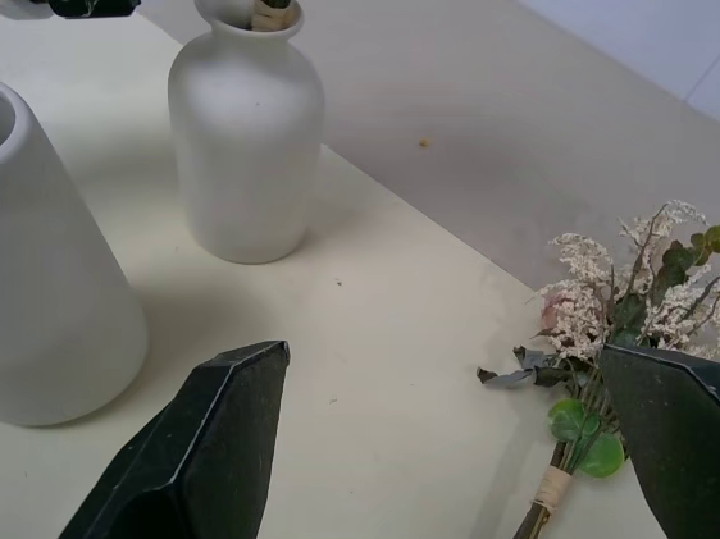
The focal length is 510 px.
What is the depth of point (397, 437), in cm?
28.1
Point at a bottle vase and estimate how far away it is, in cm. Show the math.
Location: (246, 142)
Edge pixels: (172, 131), (322, 131)
Size in pixels = 322 - 172 = 150 px
True size ≈ 7.4 cm
Distance = focal length * true size / size in pixels = 510 * 7.4 / 150 = 25.2 cm
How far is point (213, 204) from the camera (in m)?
0.275
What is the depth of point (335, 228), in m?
0.355
